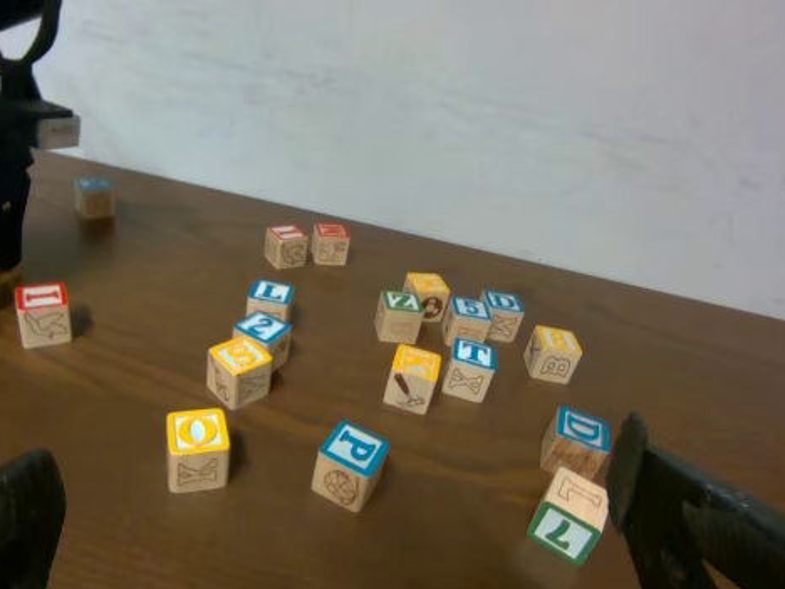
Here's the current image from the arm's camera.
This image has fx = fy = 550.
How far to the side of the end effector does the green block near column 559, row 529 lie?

Close to 11.8 centimeters to the right.

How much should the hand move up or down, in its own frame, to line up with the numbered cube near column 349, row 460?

Go 11.9 centimeters down.

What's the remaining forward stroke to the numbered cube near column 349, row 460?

14.7 centimeters forward.

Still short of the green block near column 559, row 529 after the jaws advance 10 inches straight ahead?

no

